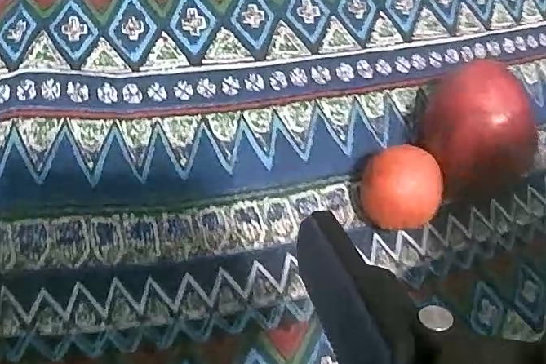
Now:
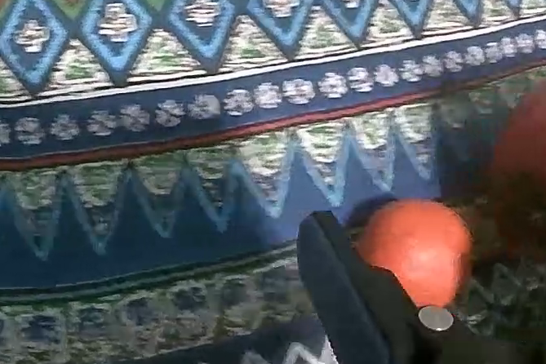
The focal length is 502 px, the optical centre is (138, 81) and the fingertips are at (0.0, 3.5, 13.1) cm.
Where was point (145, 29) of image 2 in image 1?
[213, 27]
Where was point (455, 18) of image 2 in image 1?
[436, 28]
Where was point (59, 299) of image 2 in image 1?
[153, 210]
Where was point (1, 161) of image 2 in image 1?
[112, 113]
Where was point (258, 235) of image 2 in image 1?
[294, 172]
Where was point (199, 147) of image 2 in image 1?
[251, 109]
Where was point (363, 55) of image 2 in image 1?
[366, 52]
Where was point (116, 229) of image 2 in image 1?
[193, 163]
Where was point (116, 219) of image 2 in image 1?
[193, 156]
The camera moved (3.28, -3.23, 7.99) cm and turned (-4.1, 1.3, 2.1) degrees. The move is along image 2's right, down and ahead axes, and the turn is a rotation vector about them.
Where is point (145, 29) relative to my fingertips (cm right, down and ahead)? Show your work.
Same point in image 1: (213, 27)
Lens distortion: small
With the camera's turn undone = (213, 27) rotated by (4.1, -1.3, -2.1) degrees = (199, -12)
Disparity in x = 199 − 145 = 54 px
Pixels from centre = 199 − 138 = 61 px
Depth = (focal length × move right − pixels from centre × move ahead) ÷ disparity = (502 × 3.28 − 61 × 7.99) ÷ 54 = (1646.56 − 487.39) ÷ 54 = 1159.17 ÷ 54 = 21.5 cm
Right of the camera = (x − centre x) × depth ÷ focal length = (145 − 138) × 21.5 ÷ 502 = 0.3 cm
Down from the camera = (y − centre y) × depth ÷ focal length = (29 − 81) × 21.5 ÷ 502 = -2.2 cm
Offset = (right, down, depth) − fingertips = (0.3, -2.2, 21.5) − (0.0, 3.5, 13.1) = (0.3, -5.7, 8.4) cm
Would closing now pinch that exact spot? no
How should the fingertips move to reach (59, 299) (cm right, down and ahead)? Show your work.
Same point in image 1: (153, 210)
Lens distortion: too large to triangulate
Depth by eye ≈ 16.7 cm
Right of the camera ≈ -2.9 cm
Down from the camera ≈ 7.8 cm
Offset = (right, down, depth) − fingertips = (-2.9, 7.8, 16.7) − (0.0, 3.5, 13.1) = (-2.9, 4.3, 3.6) cm
Would closing now pinch that exact spot? no
